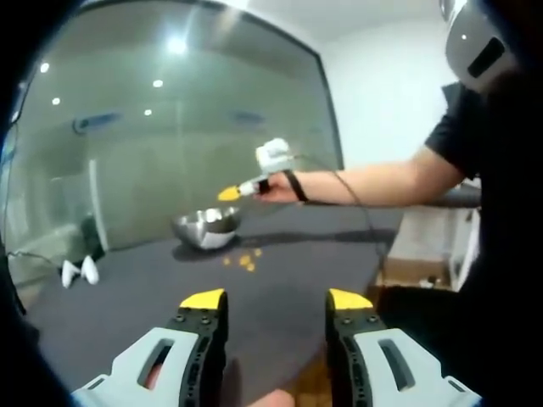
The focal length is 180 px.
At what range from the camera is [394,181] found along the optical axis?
0.307 metres

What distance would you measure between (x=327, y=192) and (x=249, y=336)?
12.50 inches

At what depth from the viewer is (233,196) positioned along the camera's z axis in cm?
41.8

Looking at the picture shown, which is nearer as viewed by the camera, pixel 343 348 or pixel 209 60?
pixel 343 348

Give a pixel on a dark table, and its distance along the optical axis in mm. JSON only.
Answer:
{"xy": [279, 280], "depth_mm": 278}

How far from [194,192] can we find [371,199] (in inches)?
27.66

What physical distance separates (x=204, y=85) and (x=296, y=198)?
788 millimetres

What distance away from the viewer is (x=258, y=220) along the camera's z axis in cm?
72.4

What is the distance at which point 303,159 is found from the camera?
49.27 inches

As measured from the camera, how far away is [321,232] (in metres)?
0.478

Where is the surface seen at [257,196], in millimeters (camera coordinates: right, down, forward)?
(-48, -24, 440)

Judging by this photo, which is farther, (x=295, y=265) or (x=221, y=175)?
(x=221, y=175)

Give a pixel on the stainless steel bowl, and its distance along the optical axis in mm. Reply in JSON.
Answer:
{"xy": [208, 228], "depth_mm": 378}

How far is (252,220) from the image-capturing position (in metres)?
0.739

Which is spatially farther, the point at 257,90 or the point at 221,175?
the point at 257,90

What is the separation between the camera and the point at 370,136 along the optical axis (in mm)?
1374

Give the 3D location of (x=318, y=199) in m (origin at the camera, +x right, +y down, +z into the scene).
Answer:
(0.095, -0.015, 0.407)

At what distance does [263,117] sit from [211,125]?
35.2 centimetres

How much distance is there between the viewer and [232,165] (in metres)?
0.882
